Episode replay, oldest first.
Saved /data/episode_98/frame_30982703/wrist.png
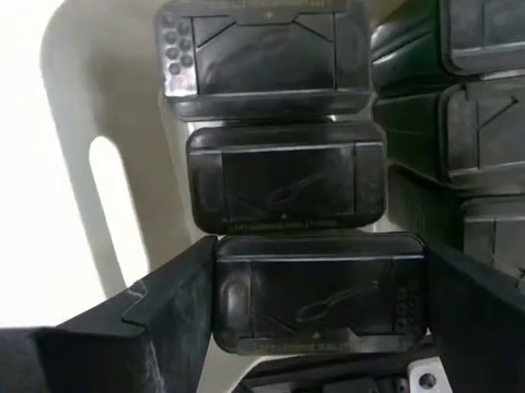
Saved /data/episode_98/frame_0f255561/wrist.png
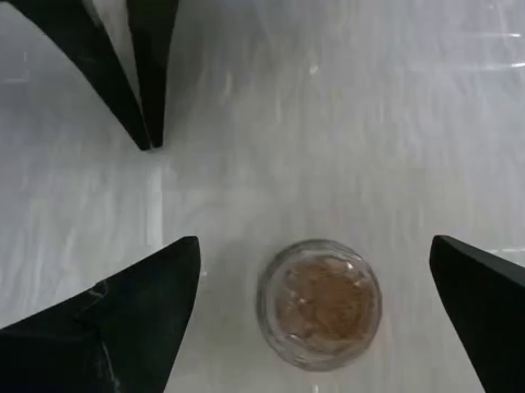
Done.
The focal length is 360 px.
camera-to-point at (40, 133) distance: 17.6cm
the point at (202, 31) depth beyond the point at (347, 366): 3.5cm
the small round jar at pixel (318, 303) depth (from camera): 15.9cm
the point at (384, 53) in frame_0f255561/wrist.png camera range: 18.8cm
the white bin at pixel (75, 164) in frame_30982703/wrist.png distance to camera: 11.0cm
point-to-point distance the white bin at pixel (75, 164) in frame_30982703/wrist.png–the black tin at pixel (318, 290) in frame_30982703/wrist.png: 8.0cm
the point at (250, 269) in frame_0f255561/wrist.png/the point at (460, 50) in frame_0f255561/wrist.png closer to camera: the point at (250, 269) in frame_0f255561/wrist.png
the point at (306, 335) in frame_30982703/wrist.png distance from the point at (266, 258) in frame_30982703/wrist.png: 2.3cm
